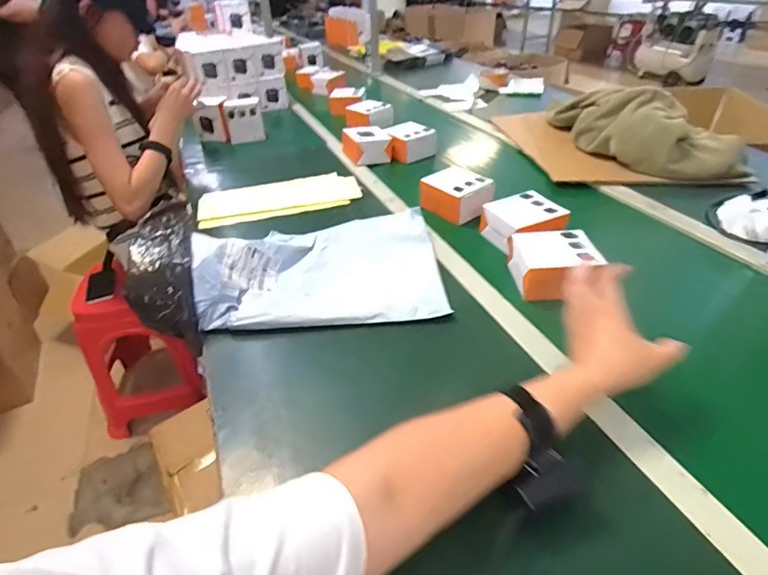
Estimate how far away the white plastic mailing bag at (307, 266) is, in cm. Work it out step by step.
Endpoints: (194, 291), (436, 263)
Real size ≈ 39.7 cm
Size in pixels = sqrt((436 - 194)^2 + (291 - 263)^2) = 244 px
Focal length ≈ 440 px
Depth = focal length * real size / size in pixels = 440 * 39.7 / 244 = 71.6 cm
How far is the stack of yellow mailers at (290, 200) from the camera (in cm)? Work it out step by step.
Endpoints: (197, 212), (359, 185)
Real size ≈ 37.5 cm
Size in pixels = sqrt((359 - 197)^2 + (212 - 185)^2) = 164 px
Depth = focal length * real size / size in pixels = 440 * 37.5 / 164 = 100.6 cm
